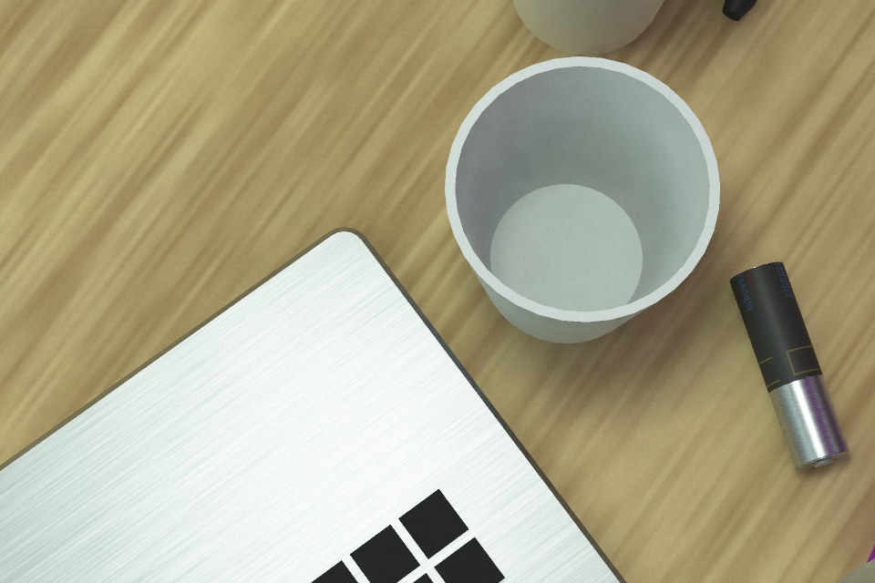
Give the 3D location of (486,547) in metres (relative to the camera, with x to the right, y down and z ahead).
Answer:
(0.015, 0.081, 0.705)

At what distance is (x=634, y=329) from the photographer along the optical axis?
0.732 m

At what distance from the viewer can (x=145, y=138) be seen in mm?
747

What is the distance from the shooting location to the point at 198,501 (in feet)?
2.323

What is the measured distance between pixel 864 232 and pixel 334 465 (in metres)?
0.192

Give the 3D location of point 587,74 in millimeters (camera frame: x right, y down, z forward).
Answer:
(44, -64, 662)

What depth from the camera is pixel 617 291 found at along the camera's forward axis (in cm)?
73.1

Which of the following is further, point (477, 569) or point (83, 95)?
point (83, 95)

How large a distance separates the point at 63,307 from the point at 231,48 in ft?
0.342

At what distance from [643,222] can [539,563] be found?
11.6 centimetres

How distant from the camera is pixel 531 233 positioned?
2.413 ft

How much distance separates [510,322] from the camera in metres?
0.731

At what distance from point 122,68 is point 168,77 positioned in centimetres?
1.6

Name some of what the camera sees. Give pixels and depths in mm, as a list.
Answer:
- battery (789, 365): 711 mm

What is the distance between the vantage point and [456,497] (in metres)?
0.708

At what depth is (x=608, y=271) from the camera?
733 mm

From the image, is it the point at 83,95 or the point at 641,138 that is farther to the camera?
the point at 83,95
